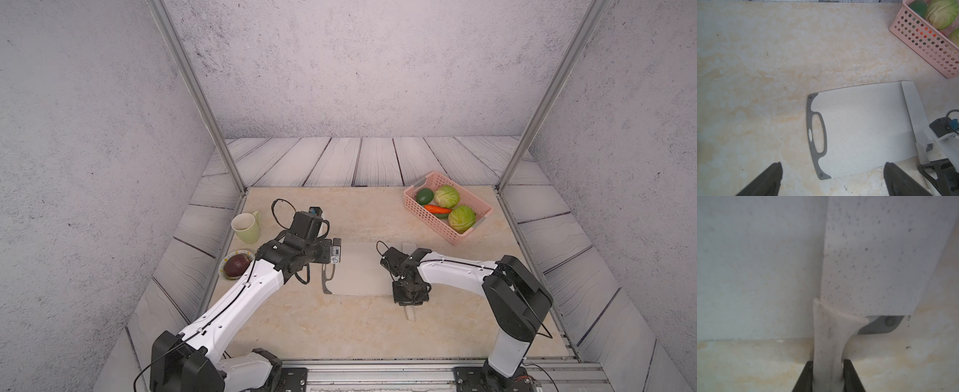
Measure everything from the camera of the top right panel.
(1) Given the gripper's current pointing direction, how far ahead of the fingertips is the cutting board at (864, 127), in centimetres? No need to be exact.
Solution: Roughly 17 centimetres.
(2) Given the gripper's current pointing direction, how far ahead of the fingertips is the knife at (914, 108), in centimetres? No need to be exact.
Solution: Roughly 21 centimetres.
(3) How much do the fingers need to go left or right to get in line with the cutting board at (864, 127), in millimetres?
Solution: 95 millimetres to the right.
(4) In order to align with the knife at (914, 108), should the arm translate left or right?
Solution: Right.
